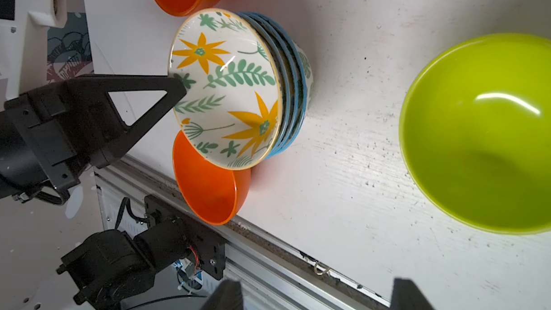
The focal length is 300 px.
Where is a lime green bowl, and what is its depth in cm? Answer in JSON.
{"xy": [513, 129], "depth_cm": 20.9}
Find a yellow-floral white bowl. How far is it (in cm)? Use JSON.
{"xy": [228, 113], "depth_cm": 28.4}
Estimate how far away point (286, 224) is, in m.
0.36
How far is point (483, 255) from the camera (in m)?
0.25
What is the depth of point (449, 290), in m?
0.27
